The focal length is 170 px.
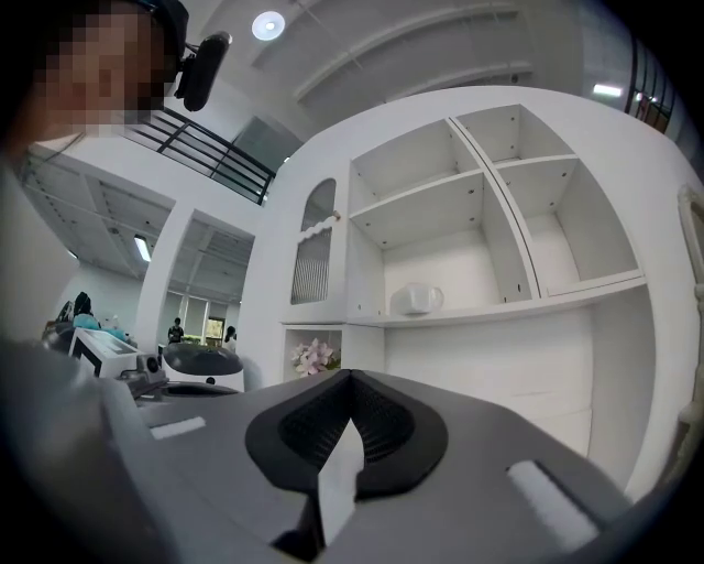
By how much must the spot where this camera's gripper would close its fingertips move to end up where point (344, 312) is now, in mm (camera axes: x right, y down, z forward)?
(-14, 22, 303)

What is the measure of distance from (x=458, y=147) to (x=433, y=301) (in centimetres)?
54.4

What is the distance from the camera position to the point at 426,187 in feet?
1.229

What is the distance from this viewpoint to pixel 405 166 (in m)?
0.606

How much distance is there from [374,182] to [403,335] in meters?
0.661

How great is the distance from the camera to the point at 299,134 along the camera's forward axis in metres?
2.577

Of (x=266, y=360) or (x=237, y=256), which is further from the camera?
(x=237, y=256)

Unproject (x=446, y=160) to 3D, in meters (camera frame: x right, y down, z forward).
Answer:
(0.384, -0.505, 0.545)

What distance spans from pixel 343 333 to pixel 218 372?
0.918 meters

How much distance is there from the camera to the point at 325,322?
435mm

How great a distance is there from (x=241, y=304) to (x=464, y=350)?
6.246 feet

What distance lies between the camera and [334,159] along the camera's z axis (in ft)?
3.952

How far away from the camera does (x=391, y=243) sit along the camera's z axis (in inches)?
24.96

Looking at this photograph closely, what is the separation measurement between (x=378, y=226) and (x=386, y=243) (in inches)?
4.53

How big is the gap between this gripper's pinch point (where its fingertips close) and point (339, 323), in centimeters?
31.3

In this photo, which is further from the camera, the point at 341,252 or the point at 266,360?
the point at 266,360

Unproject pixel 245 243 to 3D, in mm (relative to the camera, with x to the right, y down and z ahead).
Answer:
(-1623, -580, 2232)

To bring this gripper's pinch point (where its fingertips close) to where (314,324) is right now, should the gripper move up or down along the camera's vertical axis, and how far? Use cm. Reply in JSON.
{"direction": "down", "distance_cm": 7.0}

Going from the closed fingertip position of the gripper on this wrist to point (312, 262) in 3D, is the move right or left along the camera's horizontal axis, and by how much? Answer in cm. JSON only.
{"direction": "left", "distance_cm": 12.6}

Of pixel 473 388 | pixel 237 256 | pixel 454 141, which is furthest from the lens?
pixel 237 256

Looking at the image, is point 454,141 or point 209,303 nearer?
point 454,141

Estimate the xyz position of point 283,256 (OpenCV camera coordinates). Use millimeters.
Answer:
(-537, -201, 1213)

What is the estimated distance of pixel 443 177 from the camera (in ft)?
1.958

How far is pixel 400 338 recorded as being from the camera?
0.544m

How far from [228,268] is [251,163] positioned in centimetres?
213.3

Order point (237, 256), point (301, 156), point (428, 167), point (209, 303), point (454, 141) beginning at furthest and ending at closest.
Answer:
point (209, 303) → point (237, 256) → point (301, 156) → point (428, 167) → point (454, 141)

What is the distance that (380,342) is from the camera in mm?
531
